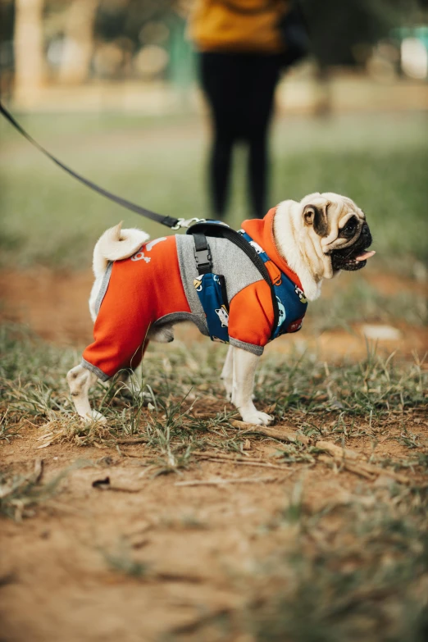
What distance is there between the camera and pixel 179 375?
3.43m

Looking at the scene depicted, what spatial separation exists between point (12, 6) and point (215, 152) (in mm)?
12891

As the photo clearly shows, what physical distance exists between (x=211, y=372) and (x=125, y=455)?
111cm

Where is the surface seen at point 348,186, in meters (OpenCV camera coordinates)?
(1.60, -1.61, 7.88)

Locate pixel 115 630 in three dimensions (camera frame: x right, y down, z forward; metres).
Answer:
(-0.24, 0.74, 1.58)

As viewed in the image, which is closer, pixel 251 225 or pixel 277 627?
pixel 277 627

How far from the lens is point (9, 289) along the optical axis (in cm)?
538

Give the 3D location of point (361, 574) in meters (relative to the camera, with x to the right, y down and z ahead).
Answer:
(0.38, 0.66, 1.72)

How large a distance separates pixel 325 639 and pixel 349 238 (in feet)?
5.28

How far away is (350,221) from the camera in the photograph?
2664mm

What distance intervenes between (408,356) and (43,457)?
7.46 ft

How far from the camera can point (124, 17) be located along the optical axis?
109ft

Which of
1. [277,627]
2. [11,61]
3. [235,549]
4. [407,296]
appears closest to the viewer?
[277,627]

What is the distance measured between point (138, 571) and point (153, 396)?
1.15 m

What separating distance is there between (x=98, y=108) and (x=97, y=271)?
972 inches

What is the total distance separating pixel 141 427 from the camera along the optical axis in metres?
2.76

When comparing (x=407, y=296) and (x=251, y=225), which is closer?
(x=251, y=225)

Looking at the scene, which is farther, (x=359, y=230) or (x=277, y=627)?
(x=359, y=230)

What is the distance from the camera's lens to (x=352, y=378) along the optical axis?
3328 millimetres

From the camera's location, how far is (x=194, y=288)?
2660 mm

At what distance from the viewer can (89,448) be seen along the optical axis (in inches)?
101

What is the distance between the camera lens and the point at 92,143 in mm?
15977

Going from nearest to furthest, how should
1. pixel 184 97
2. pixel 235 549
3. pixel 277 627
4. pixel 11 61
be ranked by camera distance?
pixel 277 627 → pixel 235 549 → pixel 11 61 → pixel 184 97
